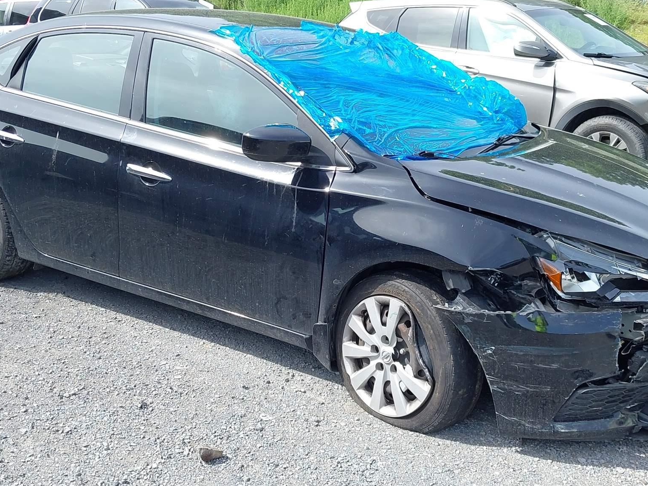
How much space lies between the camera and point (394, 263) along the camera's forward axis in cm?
372

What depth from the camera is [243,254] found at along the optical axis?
412cm

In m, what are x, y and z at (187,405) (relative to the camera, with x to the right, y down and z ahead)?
(-0.61, 0.73, 4.02)

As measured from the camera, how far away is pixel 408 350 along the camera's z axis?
12.1 feet

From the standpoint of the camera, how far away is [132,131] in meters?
4.50

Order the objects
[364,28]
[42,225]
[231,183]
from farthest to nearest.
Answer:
[364,28] > [42,225] > [231,183]

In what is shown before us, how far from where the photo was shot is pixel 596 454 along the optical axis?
3.67 m

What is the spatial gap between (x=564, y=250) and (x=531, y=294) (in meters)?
0.23

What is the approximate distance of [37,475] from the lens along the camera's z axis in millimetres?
3447

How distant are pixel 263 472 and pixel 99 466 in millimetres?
648

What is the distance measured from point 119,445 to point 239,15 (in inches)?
107

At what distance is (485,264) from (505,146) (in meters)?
1.19

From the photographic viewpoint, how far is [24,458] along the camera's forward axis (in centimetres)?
356

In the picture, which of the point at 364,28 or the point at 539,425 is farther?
the point at 364,28

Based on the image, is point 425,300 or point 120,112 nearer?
point 425,300

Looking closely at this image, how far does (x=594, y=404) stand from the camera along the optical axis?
137 inches

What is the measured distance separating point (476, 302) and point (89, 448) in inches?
66.2

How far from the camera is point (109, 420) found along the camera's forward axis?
12.7ft

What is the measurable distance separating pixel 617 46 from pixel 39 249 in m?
5.93

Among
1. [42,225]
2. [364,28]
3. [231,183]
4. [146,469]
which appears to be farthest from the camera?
[364,28]

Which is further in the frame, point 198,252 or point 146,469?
point 198,252

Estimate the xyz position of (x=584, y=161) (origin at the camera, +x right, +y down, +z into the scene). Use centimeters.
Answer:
(132, -41, 438)

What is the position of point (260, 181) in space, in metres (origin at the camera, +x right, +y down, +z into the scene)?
(-0.29, -0.28, 4.05)
